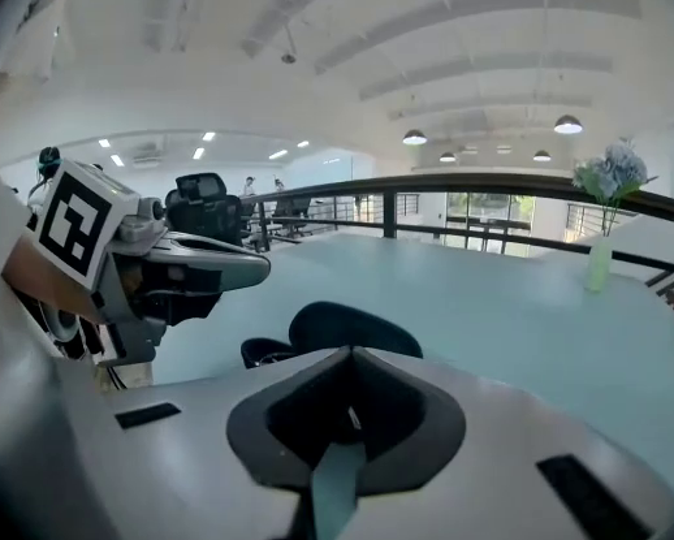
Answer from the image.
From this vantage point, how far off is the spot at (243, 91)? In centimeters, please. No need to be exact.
259 cm
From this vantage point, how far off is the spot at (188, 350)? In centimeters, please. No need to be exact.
24 cm
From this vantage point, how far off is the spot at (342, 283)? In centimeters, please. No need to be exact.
43 cm
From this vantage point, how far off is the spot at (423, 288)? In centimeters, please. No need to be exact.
37 cm
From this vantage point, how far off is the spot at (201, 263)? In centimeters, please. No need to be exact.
13 cm
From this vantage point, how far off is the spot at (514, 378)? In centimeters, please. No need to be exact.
15 cm
